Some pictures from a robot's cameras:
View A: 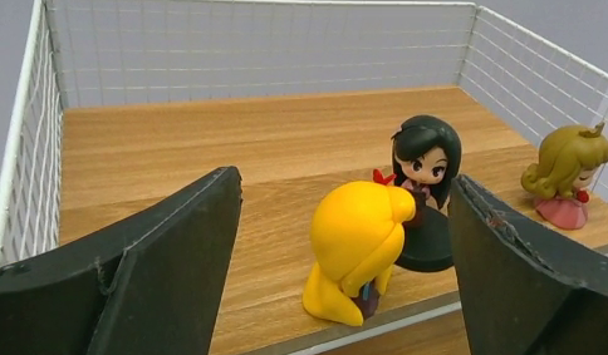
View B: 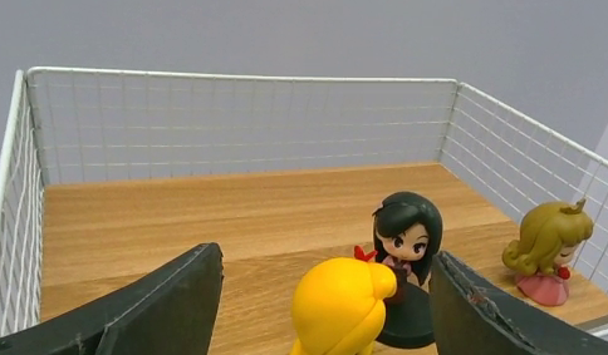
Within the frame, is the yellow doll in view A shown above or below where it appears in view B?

above

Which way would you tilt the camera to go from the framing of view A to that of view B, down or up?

up

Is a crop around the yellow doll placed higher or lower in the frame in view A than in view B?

higher

